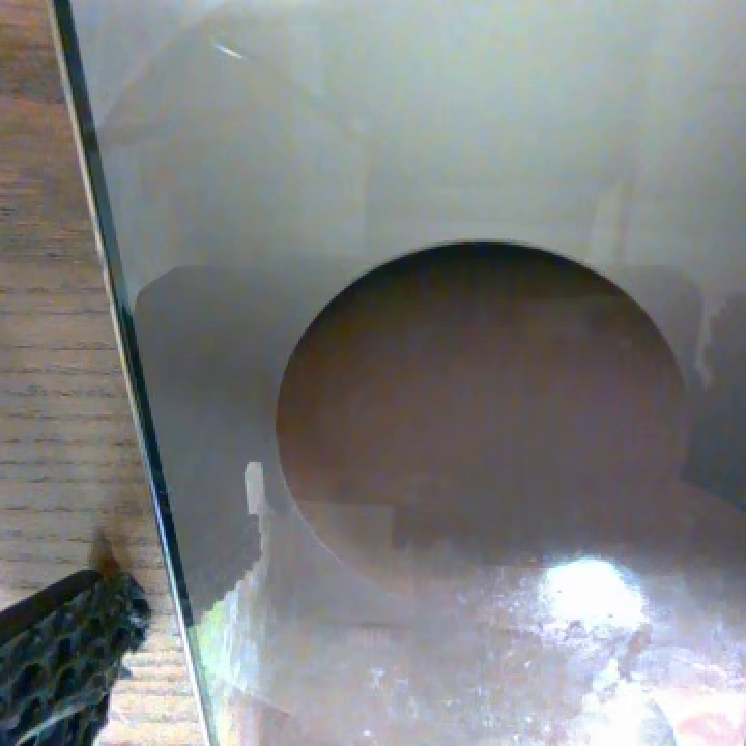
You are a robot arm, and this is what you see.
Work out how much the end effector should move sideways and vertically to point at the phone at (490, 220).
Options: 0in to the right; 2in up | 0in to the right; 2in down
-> 0in to the right; 2in up
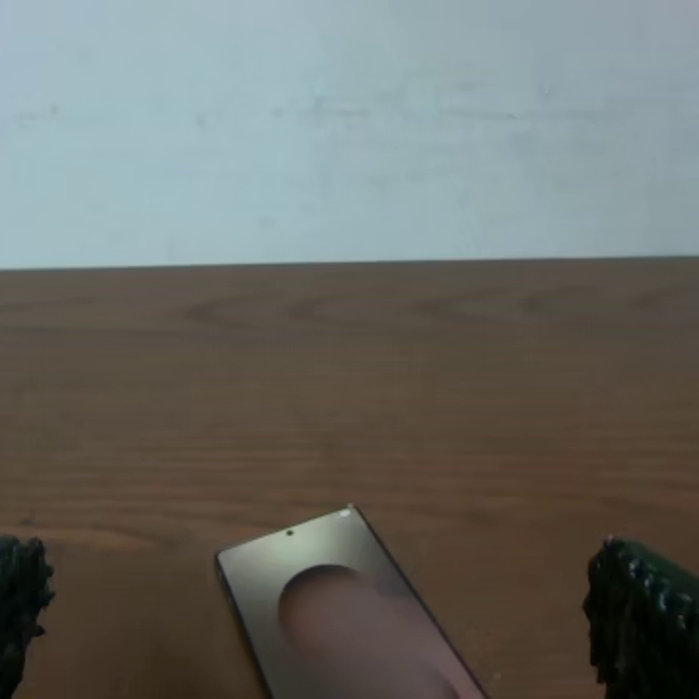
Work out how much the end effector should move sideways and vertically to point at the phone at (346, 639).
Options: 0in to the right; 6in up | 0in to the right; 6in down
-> 0in to the right; 6in down
